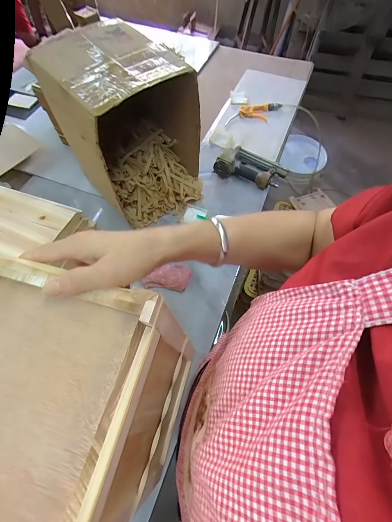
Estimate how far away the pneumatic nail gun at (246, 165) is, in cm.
88.3
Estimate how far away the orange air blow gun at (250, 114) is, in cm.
104.9
